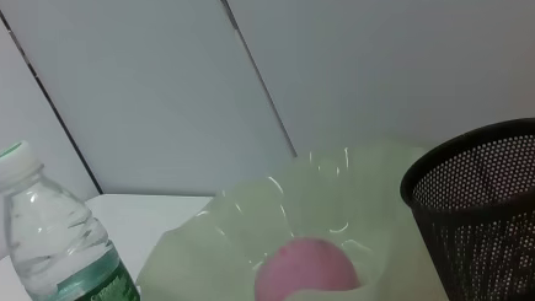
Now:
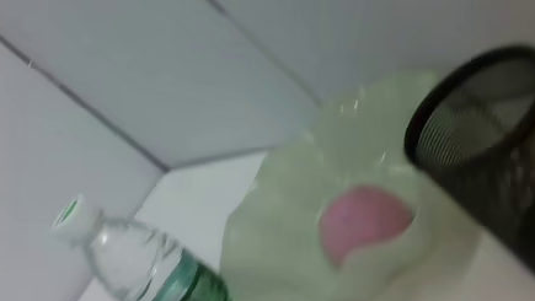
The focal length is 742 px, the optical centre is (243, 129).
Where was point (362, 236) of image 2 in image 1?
[307, 286]
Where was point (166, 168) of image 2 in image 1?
[101, 190]
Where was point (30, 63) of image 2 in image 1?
[9, 31]
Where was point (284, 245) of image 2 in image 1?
[213, 281]
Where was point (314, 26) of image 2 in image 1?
[322, 70]
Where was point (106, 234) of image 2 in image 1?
[36, 193]
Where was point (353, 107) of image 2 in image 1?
[331, 166]
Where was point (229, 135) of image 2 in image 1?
[184, 168]
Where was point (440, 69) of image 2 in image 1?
hidden
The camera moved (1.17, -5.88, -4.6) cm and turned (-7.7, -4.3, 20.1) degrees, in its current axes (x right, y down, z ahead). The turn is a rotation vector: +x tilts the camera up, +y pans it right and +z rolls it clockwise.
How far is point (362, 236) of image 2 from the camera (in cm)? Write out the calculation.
Match in image 1: (307, 286)
Lens distortion: small
With the camera's turn undone = (307, 286) rotated by (7.7, 4.3, -20.1) degrees = (394, 146)
Parallax in y = 146 − 236 = -90 px
Pixels from centre = 146 − 129 = 17 px
Depth = (focal length × move down − pixels from centre × move ahead) ÷ parallax = (742 × (-5.88) − 17 × (-4.6)) ÷ (-90) = (-4362.96 − (-78.2)) ÷ (-90) = -4284.76 ÷ (-90) = 47.6 cm
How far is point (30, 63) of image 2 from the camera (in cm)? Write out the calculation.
Match in image 1: (9, 31)
Lens distortion: small
With the camera's turn undone = (9, 31) rotated by (7.7, 4.3, -20.1) degrees = (28, 10)
Parallax in y = 10 − 63 = -53 px
Pixels from centre = 10 − 129 = -119 px
Depth = (focal length × move down − pixels from centre × move ahead) ÷ parallax = (742 × (-5.88) − (-119) × (-4.6)) ÷ (-53) = (-4362.96 − 547.4) ÷ (-53) = -4910.36 ÷ (-53) = 92.6 cm
